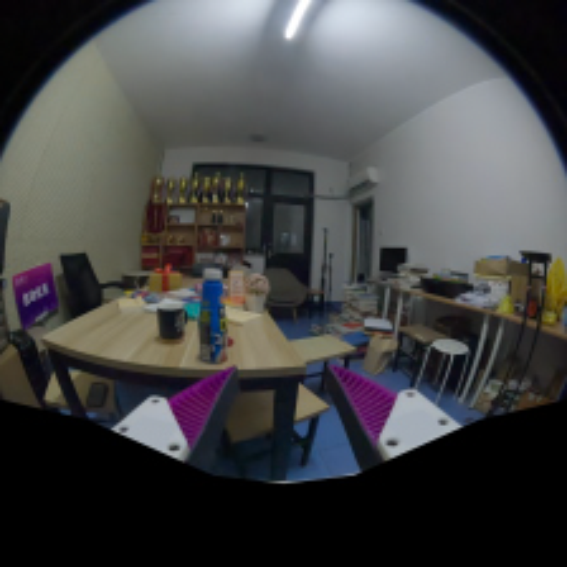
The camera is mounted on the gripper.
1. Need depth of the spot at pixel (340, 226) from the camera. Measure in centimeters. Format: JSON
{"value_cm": 436.6}
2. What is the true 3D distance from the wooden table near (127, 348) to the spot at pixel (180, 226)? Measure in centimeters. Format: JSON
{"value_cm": 359.6}
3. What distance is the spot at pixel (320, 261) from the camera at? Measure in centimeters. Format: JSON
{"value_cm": 435.6}
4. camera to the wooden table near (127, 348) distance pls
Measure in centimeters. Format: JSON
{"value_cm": 45.4}
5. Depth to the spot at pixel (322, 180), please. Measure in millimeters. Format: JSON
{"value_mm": 4134}
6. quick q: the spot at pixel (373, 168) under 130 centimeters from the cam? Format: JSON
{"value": false}
